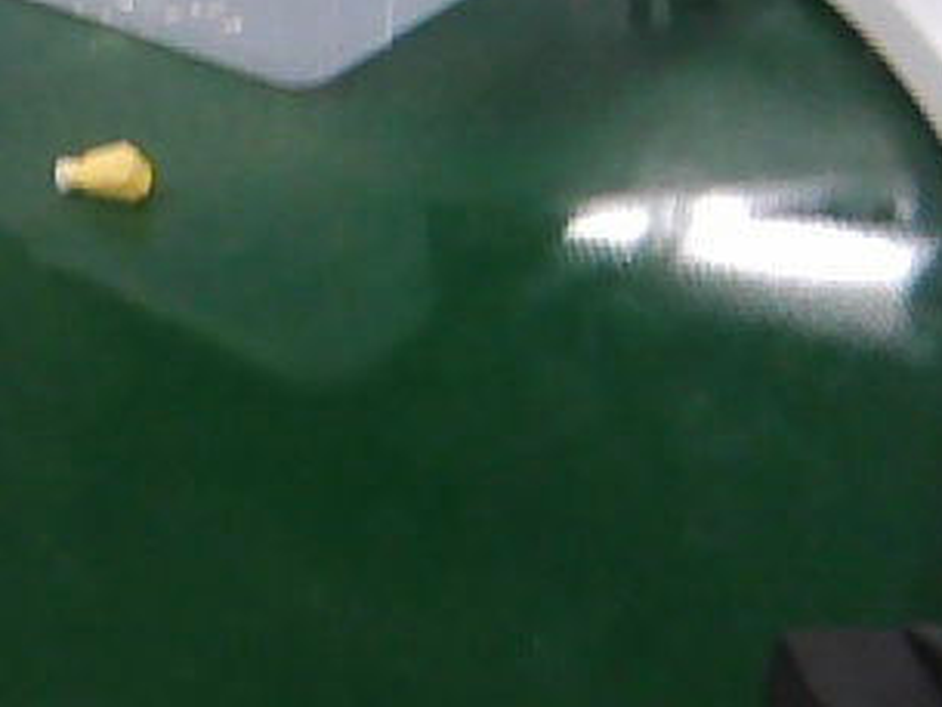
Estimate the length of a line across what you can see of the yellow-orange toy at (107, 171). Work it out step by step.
Physical size: about 4.8 cm
Endpoints: (54, 171), (152, 171)
Size in pixels = 152 - 54 = 98 px
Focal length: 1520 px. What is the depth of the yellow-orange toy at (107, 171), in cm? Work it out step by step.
Depth = focal length * physical size / size in pixels = 1520 * 4.8 / 98 = 74.4 cm
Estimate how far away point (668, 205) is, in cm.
66.9
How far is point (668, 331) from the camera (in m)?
0.595
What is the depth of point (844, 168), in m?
0.683
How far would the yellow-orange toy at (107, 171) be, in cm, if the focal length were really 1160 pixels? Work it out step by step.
Depth = focal length * physical size / size in pixels = 1160 * 4.8 / 98 = 56.8 cm
